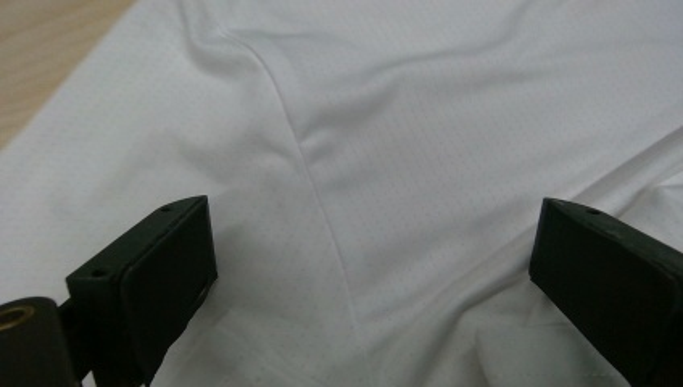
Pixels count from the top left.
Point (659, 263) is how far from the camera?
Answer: Around 6.5 cm.
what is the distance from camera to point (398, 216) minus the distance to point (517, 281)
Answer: About 2.3 cm further away.
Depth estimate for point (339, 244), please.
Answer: Close to 12.2 cm.
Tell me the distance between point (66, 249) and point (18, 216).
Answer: About 1.9 cm apart.
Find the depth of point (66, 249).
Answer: About 11.2 cm from the camera.
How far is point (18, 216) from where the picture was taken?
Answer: It's roughly 11.3 cm from the lens.
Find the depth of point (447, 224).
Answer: Somewhere near 12.6 cm.
